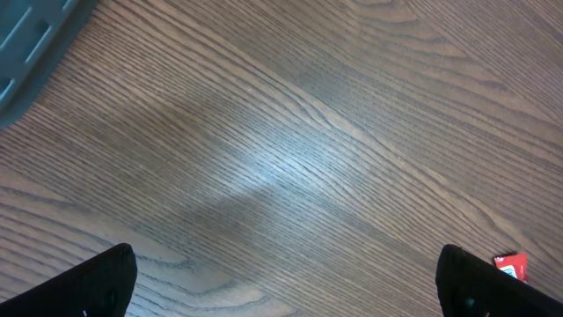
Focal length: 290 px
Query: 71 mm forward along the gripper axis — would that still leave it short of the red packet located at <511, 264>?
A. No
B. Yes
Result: B
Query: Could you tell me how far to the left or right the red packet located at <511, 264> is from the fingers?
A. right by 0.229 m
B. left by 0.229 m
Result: A
